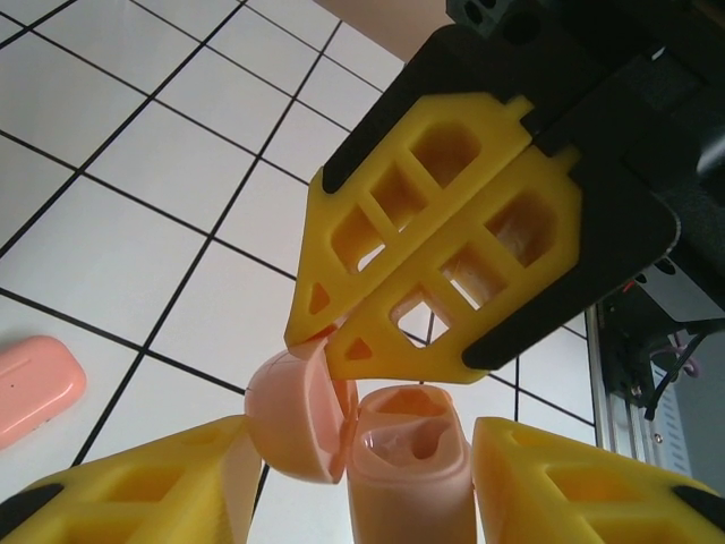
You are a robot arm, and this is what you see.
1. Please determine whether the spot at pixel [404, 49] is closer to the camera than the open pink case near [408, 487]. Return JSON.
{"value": false}
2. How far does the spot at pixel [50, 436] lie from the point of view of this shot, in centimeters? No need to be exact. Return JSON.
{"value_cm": 24}
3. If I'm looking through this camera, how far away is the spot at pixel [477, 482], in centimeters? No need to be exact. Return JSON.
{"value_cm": 9}
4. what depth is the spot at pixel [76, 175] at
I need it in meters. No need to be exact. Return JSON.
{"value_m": 0.31}
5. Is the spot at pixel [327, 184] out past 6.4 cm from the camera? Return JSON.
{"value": true}
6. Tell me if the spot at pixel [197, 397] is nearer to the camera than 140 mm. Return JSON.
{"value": false}
